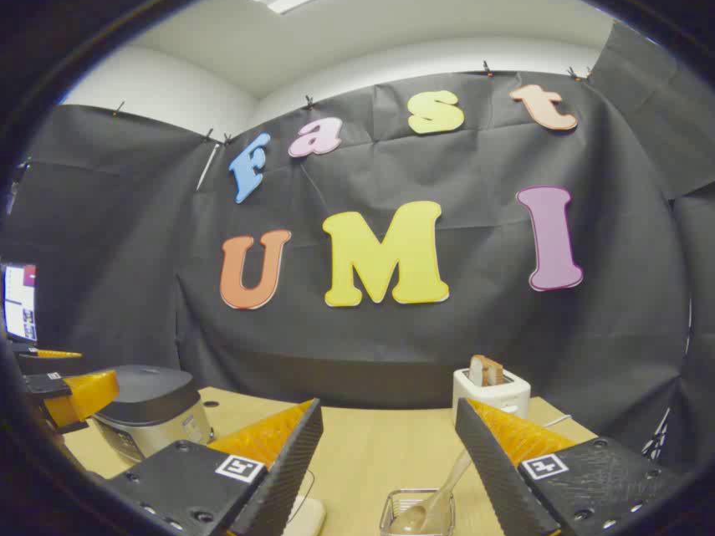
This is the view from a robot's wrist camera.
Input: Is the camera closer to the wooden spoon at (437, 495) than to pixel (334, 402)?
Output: Yep
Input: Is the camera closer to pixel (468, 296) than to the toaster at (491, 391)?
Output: Nope
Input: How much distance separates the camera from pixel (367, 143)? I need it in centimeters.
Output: 89.6 cm
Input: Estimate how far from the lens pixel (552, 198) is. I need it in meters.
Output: 0.580 m
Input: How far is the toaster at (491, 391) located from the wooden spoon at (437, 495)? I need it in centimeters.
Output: 23.2 cm
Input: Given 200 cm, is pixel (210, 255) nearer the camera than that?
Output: Yep
